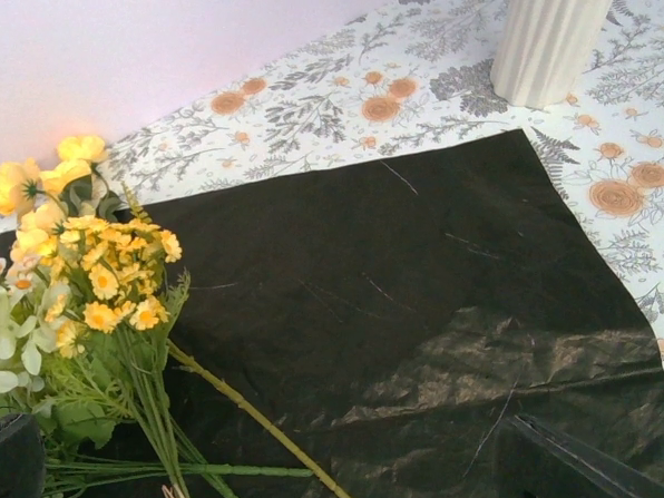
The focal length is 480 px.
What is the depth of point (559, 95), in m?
0.477
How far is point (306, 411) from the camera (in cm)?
36.0
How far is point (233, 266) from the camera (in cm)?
44.7
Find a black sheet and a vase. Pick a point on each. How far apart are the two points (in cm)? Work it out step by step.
Black sheet: at (410, 309), depth ≈ 38.9 cm
Vase: at (552, 32), depth ≈ 42.4 cm
Gap in the image plane ≈ 27.8 cm
Depth gap = 42.4 - 38.9 = 3.5 cm
Distance = sqrt(gap in the image plane^2 + depth gap^2) = sqrt(27.8^2 + 3.5^2) = 28.0 cm
